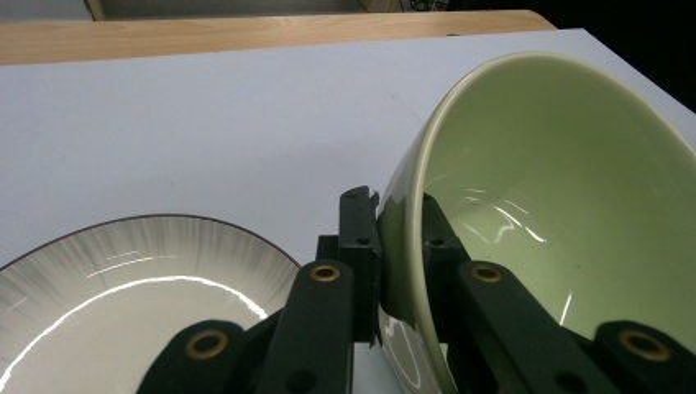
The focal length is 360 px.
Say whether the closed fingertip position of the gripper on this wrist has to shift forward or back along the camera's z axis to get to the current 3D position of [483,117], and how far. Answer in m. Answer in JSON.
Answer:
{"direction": "forward", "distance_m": 0.028}

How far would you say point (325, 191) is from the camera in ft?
0.889

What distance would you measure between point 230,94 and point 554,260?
273 millimetres

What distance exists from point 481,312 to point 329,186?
8.63 inches

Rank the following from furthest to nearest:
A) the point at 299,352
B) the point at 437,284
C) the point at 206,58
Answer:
the point at 206,58
the point at 437,284
the point at 299,352

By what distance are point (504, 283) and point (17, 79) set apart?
14.18 inches

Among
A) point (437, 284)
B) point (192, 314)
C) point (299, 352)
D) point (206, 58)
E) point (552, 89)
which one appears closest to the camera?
point (299, 352)

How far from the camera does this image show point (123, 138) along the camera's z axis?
25.8 centimetres

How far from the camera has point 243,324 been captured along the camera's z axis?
0.197 metres

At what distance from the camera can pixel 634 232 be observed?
15.1cm

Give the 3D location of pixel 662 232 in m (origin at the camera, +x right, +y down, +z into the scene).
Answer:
(0.124, 0.014, 0.140)

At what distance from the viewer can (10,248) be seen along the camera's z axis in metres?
0.198

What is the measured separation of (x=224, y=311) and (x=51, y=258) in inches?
3.45

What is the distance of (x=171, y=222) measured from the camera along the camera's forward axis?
19.8 cm

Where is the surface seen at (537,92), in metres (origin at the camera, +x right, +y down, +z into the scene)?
(0.072, -0.040, 0.135)

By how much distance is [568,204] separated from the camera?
0.168m

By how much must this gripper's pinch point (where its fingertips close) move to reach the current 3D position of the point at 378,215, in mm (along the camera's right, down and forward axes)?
(-1, -2, -16)

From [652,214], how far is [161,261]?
238mm

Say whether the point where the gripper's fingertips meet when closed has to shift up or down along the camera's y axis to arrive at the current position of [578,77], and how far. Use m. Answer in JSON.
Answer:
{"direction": "up", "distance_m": 0.050}

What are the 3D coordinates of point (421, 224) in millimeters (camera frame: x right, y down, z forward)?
(18, 7, 87)

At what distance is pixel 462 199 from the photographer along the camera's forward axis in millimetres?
171

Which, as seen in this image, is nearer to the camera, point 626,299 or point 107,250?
point 626,299

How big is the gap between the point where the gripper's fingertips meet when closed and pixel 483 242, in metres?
0.081

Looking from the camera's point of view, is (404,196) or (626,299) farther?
(626,299)

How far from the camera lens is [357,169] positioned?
0.954 ft

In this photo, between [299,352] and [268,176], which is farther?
[268,176]

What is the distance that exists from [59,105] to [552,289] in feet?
1.127
